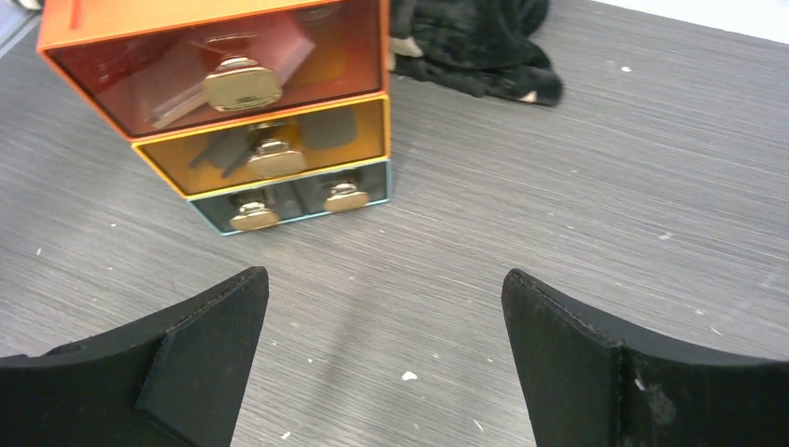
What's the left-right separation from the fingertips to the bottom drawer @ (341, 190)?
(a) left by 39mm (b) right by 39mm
(a) left by 39mm
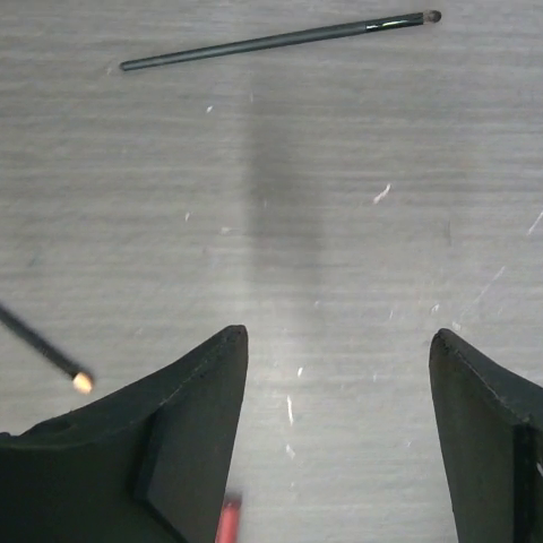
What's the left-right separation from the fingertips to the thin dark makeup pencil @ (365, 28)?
Right by 15mm
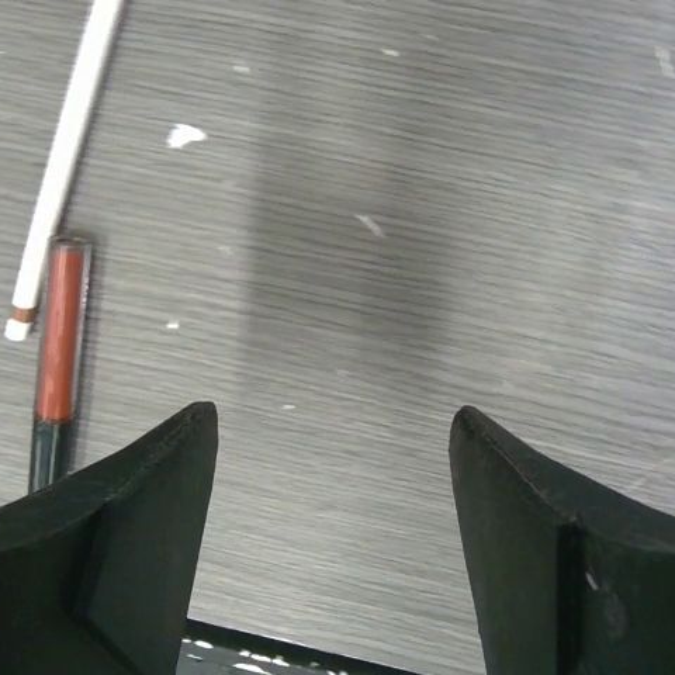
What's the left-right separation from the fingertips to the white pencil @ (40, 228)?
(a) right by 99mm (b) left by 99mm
(b) left by 99mm
